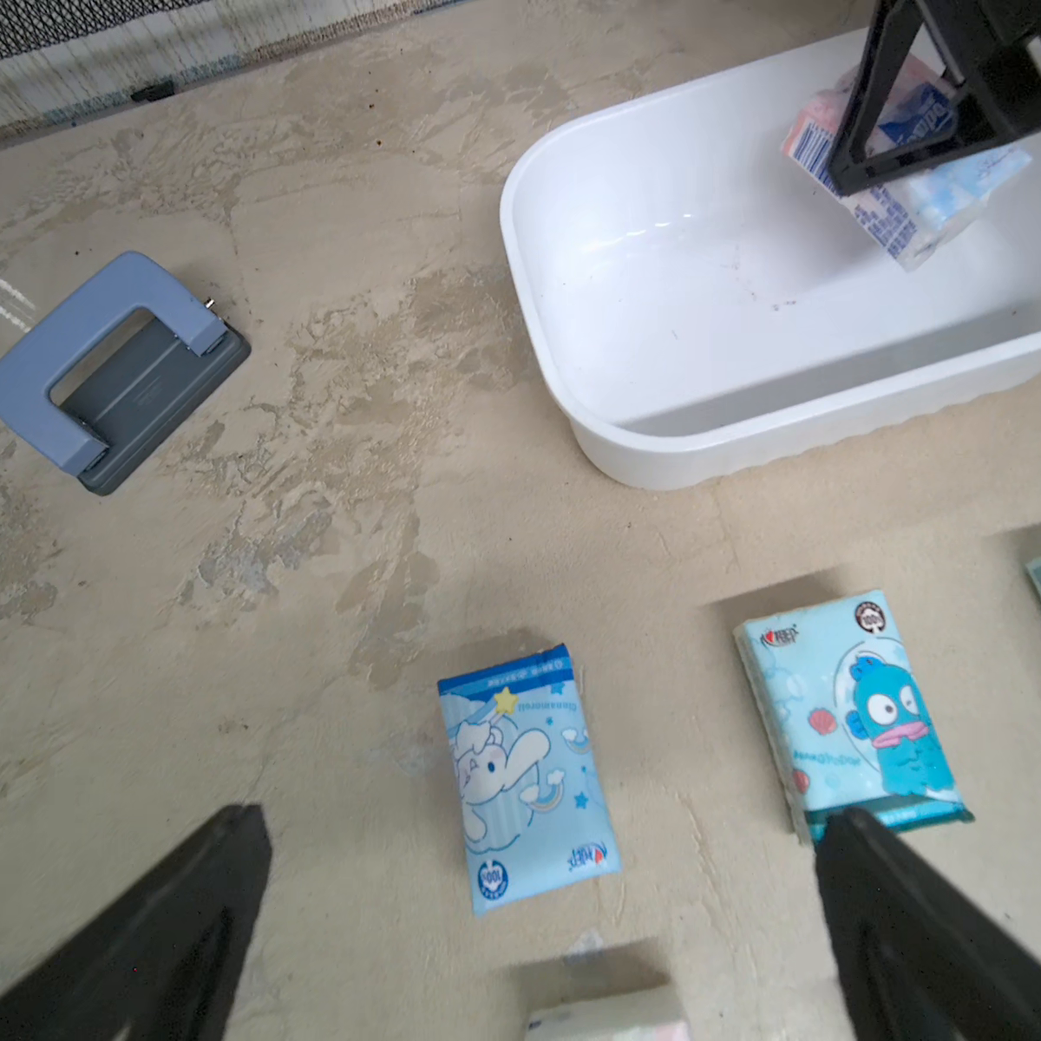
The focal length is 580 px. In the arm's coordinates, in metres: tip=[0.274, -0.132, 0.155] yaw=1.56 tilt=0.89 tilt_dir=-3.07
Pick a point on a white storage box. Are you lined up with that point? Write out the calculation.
White storage box: pixel (732, 441)
Going straight down, the gripper lands at: (580, 807)
Error right in the image ≈ 0.057 m
Error up in the image ≈ 0.107 m
Image right, in the arm's axes = (cos(yaw), sin(yaw)) = (cos(1.56), sin(1.56)) = (0.011, 1.000)
Image up, in the arm's axes = (-sin(yaw), cos(yaw)) = (-1.000, 0.011)
Move = error right × image right + error up × image up = 0.057 × (0.011, 1.000) + 0.107 × (-1.000, 0.011) = (-0.106, 0.058) m
Target = tip + move = (0.274, -0.132) + (-0.106, 0.058) = (0.168, -0.074) m
Length of the move = √((-0.106)² + 0.058²) = 0.121 m
Lined up (within 0.02 m)? 0.121 ≥ 0.02, so no
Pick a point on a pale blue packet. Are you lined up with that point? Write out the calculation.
Pale blue packet: pixel (527, 786)
Going straight down, the gripper lands at: (580, 807)
Error right in the image ≈ -0.017 m
Error up in the image ≈ 0.006 m
Image right, in the arm's axes = (cos(yaw), sin(yaw)) = (cos(1.56), sin(1.56)) = (0.011, 1.000)
Image up, in the arm's axes = (-sin(yaw), cos(yaw)) = (-1.000, 0.011)
Move = error right × image right + error up × image up = -0.017 × (0.011, 1.000) + 0.006 × (-1.000, 0.011) = (-0.006, -0.017) m
Target = tip + move = (0.274, -0.132) + (-0.006, -0.017) = (0.268, -0.149) m
Length of the move = √((-0.006)² + (-0.017)²) = 0.018 m
Lined up (within 0.02 m)? 0.018 < 0.02, so yes
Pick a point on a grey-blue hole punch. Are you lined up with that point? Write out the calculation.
Grey-blue hole punch: pixel (117, 369)
Going straight down, the gripper lands at: (580, 807)
Error right in the image ≈ -0.235 m
Error up in the image ≈ 0.190 m
Image right, in the arm's axes = (cos(yaw), sin(yaw)) = (cos(1.56), sin(1.56)) = (0.011, 1.000)
Image up, in the arm's axes = (-sin(yaw), cos(yaw)) = (-1.000, 0.011)
Move = error right × image right + error up × image up = -0.235 × (0.011, 1.000) + 0.190 × (-1.000, 0.011) = (-0.193, -0.233) m
Target = tip + move = (0.274, -0.132) + (-0.193, -0.233) = (0.081, -0.365) m
Length of the move = √((-0.193)² + (-0.233)²) = 0.303 m
Lined up (within 0.02 m)? 0.303 ≥ 0.02, so no
